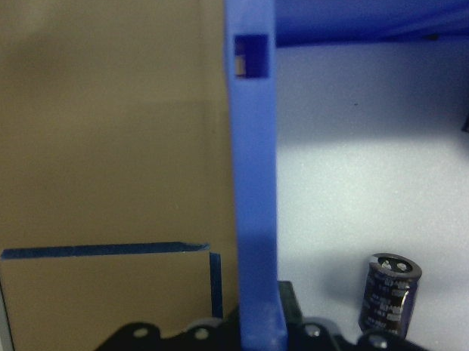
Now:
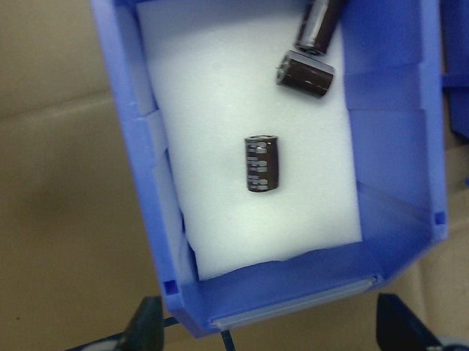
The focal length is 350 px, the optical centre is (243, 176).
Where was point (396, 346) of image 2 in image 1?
on the gripper
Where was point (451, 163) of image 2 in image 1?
out of view
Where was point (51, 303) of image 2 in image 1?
[19, 185]
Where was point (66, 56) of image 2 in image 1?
out of view
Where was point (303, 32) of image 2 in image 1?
out of view
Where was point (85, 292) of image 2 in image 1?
[63, 183]
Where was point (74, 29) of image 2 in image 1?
out of view
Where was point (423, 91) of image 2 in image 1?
out of view
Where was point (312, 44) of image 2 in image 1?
out of view
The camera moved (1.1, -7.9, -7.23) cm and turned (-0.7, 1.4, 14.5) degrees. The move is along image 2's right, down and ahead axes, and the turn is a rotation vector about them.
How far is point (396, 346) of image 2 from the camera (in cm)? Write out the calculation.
Same point in image 1: it moves with the camera, so can't triangulate
Depth by eye ≈ 12.7 cm
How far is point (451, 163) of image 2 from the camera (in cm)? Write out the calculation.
Same point in image 1: out of view, so can't triangulate
Depth by eye ≈ 38.8 cm
